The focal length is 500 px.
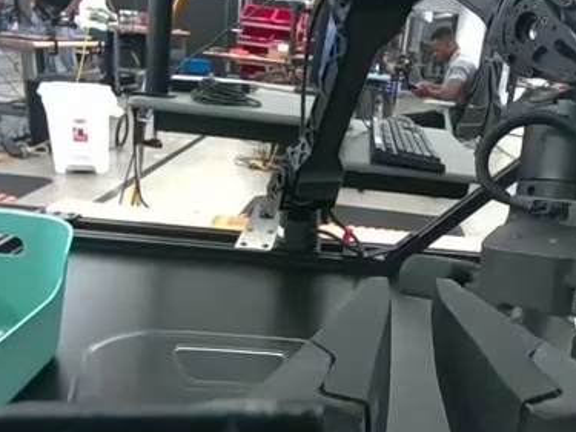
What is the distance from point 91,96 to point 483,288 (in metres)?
3.714

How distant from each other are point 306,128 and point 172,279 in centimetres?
24.9

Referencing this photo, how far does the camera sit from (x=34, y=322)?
0.428 metres

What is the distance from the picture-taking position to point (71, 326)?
53.8 cm

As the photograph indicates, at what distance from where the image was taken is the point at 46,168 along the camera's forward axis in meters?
3.757

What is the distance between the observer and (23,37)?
170.06 inches

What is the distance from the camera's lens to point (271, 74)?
5.554 metres

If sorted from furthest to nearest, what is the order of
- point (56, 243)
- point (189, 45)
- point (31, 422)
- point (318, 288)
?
point (189, 45)
point (318, 288)
point (56, 243)
point (31, 422)

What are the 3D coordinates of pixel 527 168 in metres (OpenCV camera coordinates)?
(0.148, -0.029, 0.289)

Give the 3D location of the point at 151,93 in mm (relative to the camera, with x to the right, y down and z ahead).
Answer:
(-285, -262, 1115)

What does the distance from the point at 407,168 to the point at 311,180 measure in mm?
432

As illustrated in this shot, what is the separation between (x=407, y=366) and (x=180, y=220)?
0.441m

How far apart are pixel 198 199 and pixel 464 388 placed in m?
3.406

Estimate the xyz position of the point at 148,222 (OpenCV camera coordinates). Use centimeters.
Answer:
(-20.2, 0.9, 77.6)

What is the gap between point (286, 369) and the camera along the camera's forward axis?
0.219 ft

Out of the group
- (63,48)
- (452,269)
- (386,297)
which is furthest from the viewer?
(63,48)

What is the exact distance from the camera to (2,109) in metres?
4.328

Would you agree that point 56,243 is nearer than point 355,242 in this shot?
Yes

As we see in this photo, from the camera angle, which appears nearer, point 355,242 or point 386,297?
point 386,297

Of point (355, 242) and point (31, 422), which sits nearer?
point (31, 422)

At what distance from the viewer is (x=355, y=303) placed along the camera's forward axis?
0.089 metres

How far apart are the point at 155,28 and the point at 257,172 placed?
9.687ft

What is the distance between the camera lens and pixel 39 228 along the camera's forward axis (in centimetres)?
49.9
